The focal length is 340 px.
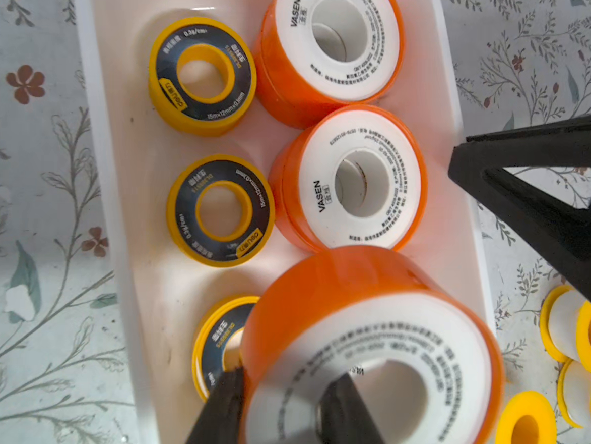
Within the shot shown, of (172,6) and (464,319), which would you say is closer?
(464,319)

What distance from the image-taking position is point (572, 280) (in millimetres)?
141

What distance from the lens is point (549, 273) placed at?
278 millimetres

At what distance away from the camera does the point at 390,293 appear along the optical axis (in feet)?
0.248

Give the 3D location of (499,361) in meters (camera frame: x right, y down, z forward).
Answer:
(0.051, 0.032, 0.087)

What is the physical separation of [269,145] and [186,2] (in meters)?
0.085

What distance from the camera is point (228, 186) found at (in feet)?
0.587

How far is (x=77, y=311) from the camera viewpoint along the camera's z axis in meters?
0.167

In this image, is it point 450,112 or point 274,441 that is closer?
point 274,441

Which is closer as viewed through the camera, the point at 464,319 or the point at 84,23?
the point at 464,319

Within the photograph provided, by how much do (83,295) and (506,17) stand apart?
0.350 meters

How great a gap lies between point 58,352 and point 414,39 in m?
0.231

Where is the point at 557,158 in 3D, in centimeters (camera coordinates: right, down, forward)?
(10.3, -2.4, 13.3)

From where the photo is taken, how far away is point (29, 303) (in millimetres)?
161

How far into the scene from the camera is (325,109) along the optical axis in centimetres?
17.1

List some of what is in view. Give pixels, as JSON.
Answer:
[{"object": "orange roll", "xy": [355, 284]}]

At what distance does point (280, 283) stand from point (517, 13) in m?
0.317

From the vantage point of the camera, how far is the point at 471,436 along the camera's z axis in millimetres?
91
